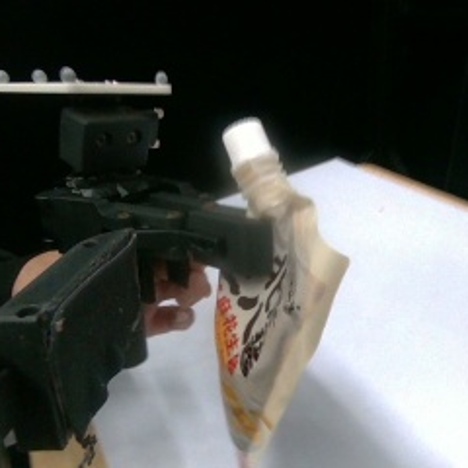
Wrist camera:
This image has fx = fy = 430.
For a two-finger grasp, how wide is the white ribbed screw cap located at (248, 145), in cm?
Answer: 1.5 cm
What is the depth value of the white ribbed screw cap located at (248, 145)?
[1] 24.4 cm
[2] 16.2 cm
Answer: 2
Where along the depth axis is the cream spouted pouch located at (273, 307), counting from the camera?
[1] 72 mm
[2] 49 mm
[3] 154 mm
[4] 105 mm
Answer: 3
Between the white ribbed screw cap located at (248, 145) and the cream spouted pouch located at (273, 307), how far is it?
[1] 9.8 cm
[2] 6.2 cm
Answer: 2
